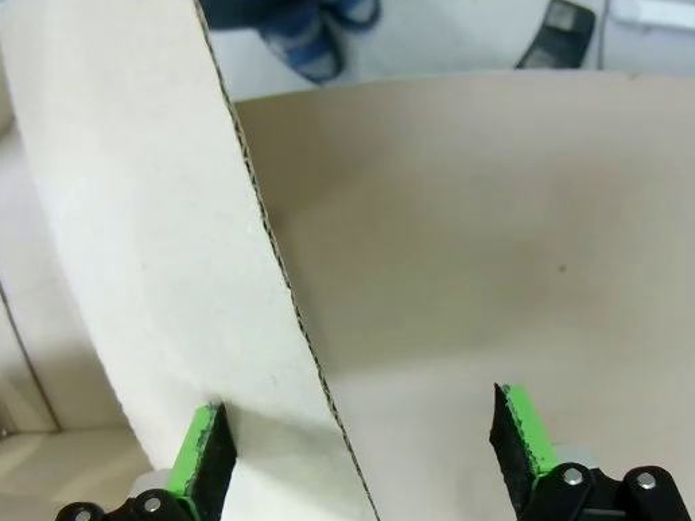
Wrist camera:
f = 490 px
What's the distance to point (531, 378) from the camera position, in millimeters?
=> Point (531, 378) sits about 240 mm away.
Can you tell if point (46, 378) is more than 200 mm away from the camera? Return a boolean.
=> true
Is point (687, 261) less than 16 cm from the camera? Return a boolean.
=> false
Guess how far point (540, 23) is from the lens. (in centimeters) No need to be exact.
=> Depth: 94 cm.
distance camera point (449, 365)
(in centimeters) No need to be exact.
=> It's about 25 cm away.
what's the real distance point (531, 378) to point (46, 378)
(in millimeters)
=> The distance is about 367 mm.
